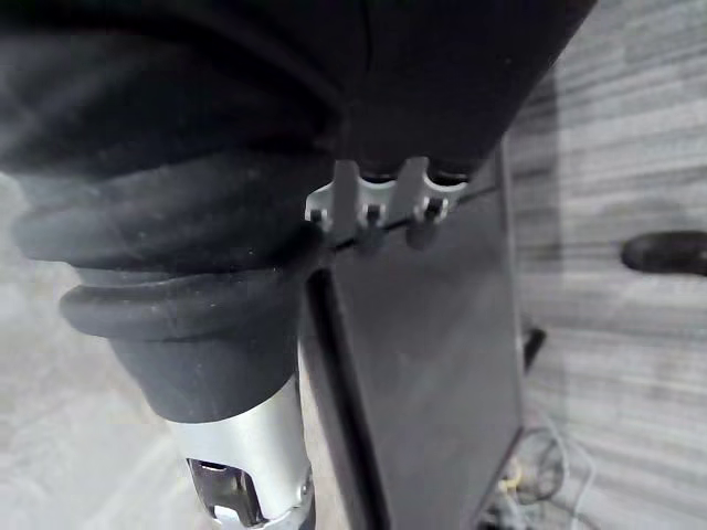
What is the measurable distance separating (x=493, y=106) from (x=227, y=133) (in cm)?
5.2

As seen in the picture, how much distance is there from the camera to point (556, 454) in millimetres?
737

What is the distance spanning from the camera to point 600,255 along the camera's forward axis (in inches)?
21.61

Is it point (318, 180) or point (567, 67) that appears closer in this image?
point (318, 180)

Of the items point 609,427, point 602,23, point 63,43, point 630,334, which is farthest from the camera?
point 609,427

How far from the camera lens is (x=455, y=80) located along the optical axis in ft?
0.187

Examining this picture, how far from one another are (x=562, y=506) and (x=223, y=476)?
1.019 meters

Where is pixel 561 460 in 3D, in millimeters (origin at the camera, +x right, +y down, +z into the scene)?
(487, 409, 735)

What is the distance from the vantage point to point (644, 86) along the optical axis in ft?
1.439

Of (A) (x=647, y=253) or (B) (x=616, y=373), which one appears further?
(B) (x=616, y=373)

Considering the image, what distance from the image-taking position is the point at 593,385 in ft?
2.090

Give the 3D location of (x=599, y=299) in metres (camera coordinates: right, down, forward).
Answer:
(0.446, 0.038, 0.575)

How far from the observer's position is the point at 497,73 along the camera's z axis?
5.6cm

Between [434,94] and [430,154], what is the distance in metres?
0.025

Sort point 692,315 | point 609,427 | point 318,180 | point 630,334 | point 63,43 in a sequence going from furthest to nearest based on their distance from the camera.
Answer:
1. point 609,427
2. point 630,334
3. point 692,315
4. point 318,180
5. point 63,43

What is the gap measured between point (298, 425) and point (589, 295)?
67.0cm

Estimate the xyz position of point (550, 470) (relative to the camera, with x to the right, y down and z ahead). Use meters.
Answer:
(0.478, 0.445, 0.759)

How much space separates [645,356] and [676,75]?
1.417 feet

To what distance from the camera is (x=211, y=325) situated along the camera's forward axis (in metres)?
0.053

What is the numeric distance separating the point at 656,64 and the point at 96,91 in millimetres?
641

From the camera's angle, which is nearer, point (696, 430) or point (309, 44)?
point (309, 44)

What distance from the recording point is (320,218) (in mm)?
148

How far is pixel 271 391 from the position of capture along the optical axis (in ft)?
0.225
